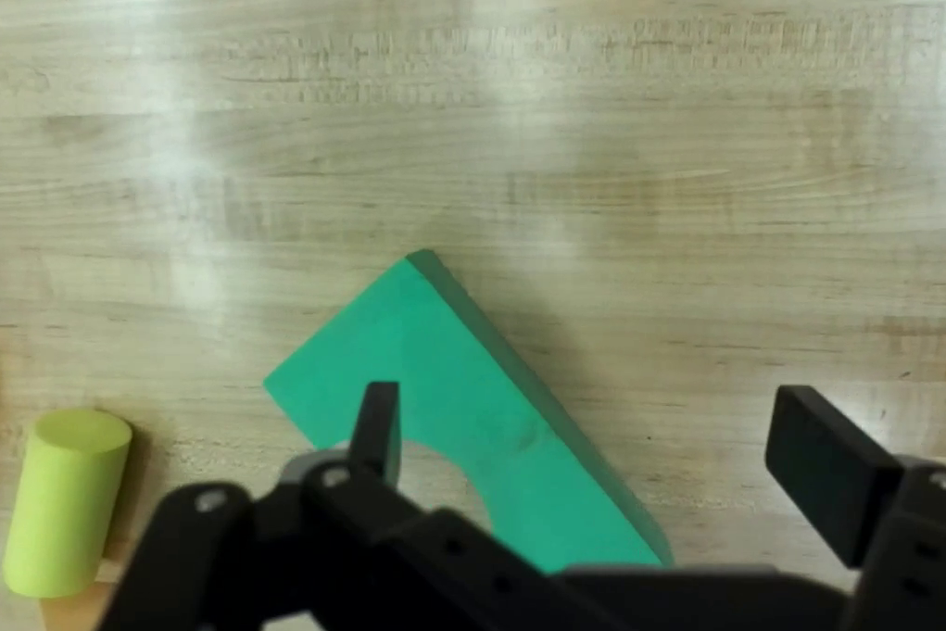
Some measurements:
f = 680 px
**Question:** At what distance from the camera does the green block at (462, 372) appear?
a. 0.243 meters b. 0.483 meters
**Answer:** a.

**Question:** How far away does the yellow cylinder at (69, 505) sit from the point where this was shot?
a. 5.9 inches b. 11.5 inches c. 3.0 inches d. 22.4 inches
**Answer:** b.

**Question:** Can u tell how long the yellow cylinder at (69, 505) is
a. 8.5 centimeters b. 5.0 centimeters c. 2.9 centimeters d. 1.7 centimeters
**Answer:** a.

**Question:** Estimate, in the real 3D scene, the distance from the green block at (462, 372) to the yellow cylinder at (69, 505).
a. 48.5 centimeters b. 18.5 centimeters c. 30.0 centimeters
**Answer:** b.

